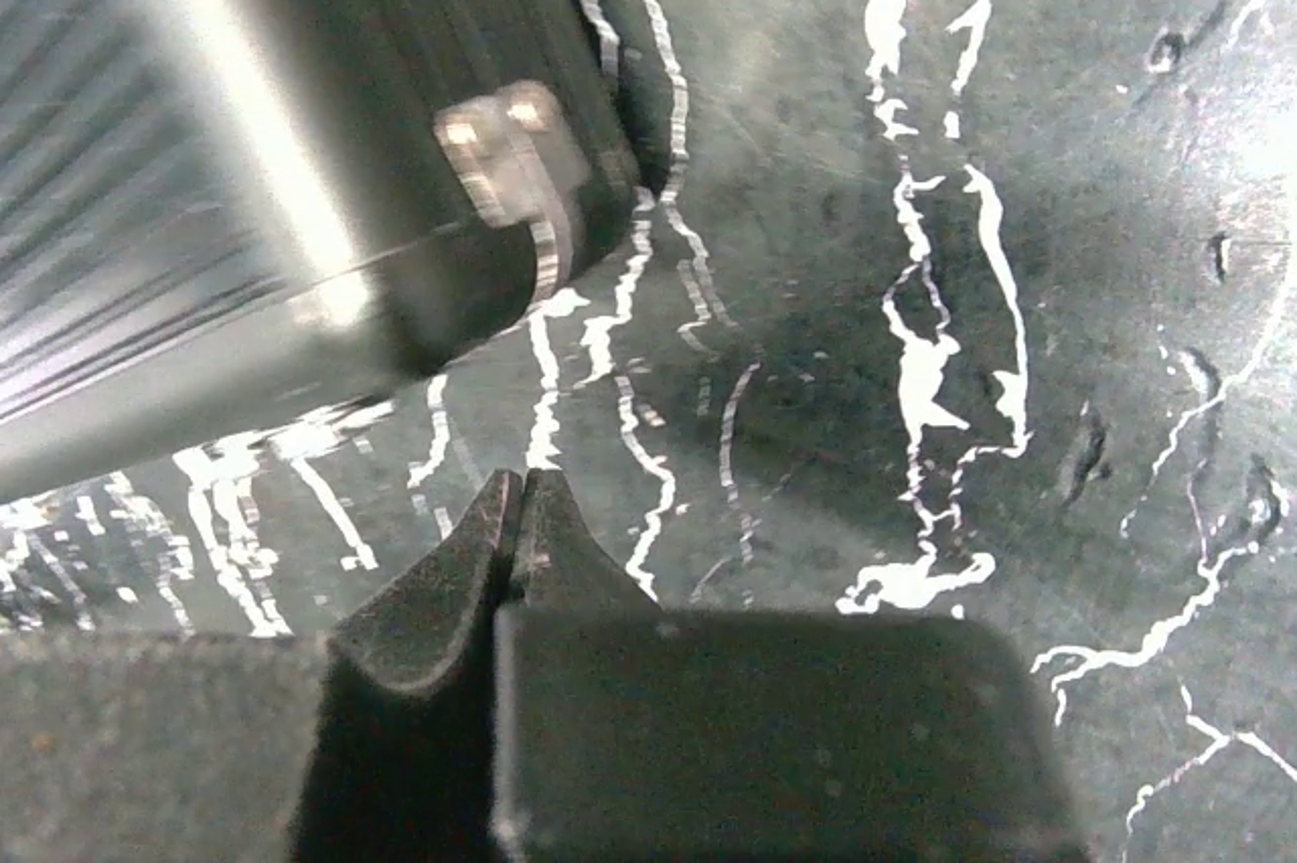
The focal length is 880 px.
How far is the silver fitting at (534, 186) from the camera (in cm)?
10.8
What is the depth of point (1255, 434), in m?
0.12
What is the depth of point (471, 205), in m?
0.10
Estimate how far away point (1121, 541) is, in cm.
13.0
